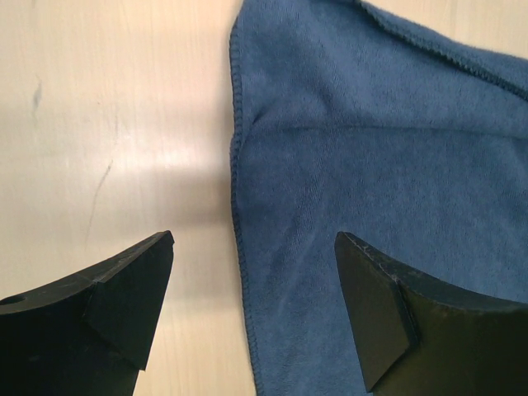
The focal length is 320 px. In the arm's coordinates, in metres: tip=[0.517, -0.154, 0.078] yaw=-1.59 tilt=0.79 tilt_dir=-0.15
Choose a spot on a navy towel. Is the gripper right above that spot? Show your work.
Navy towel: at (382, 129)
Spot straight below the gripper: (245, 219)
Offset right in the image ≈ 0.087 m
Offset up in the image ≈ 0.055 m
Image right, in the arm's axes = (cos(yaw), sin(yaw)) = (cos(-1.59), sin(-1.59)) = (-0.019, -1.000)
Image up, in the arm's axes = (-sin(yaw), cos(yaw)) = (1.000, -0.019)
Move = offset right × image right + offset up × image up = 0.087 × (-0.019, -1.000) + 0.055 × (1.000, -0.019) = (0.053, -0.088) m
Target = tip + move = (0.517, -0.154) + (0.053, -0.088) = (0.570, -0.242) m
Length of the move = √(0.053² + (-0.088)²) = 0.103 m
Lined up (within 0.02 m)? 0.103 ≥ 0.02, so no
